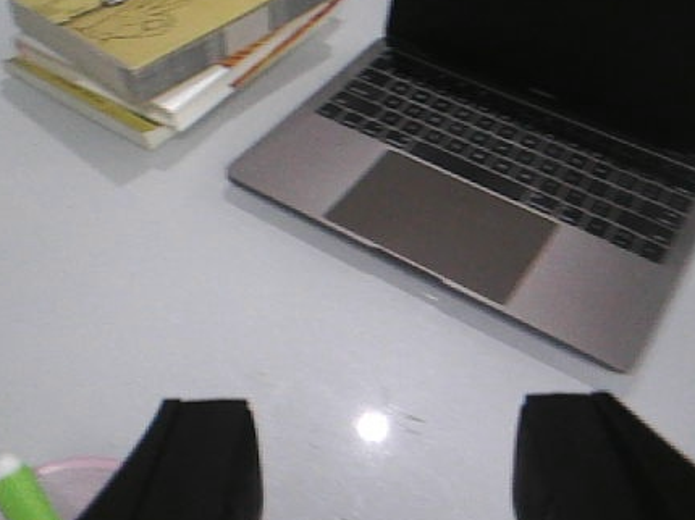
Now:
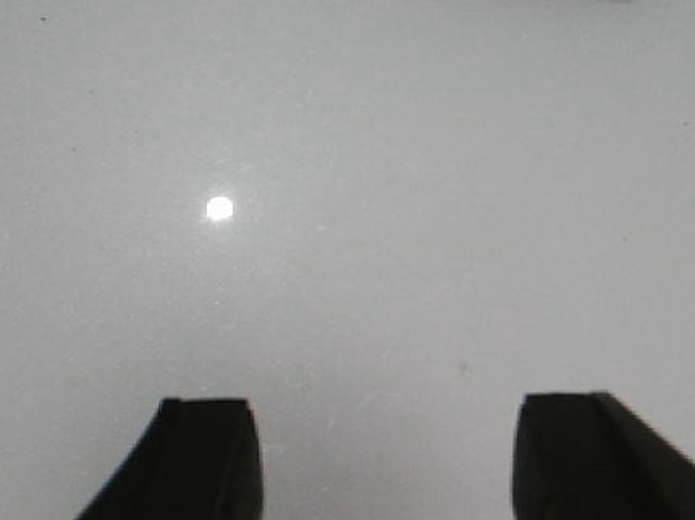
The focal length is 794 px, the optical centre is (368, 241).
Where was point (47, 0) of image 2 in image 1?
[364, 497]
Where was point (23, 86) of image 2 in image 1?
out of view
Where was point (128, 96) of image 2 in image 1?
out of view
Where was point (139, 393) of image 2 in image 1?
out of view
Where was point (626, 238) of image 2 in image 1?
out of view
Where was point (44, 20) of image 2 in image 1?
out of view
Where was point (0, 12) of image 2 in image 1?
[315, 500]
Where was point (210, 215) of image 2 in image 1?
out of view
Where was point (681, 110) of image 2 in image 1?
out of view
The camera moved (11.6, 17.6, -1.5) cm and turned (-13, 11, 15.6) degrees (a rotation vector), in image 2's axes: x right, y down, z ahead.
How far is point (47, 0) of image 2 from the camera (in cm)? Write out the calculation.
In image 1: (364, 497)
Lens distortion: small
With the camera's turn undone = (364, 497) rotated by (13, -11, -15.6) degrees = (258, 325)
Disparity in y = 325 - 0 = 325 px
Pixels from centre = 325 - 241 = 84 px
Depth = (focal length · move down - pixels from centre · move ahead) / disparity = (794 · 17.6 - 84 · (-1.5)) / 325 = (13974.4 - (-126)) / 325 = 14100.4 / 325 = 43.4 cm
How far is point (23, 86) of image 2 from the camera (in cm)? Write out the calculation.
In image 1: out of view, so can't triangulate
Estimated depth ≈ 40.8 cm
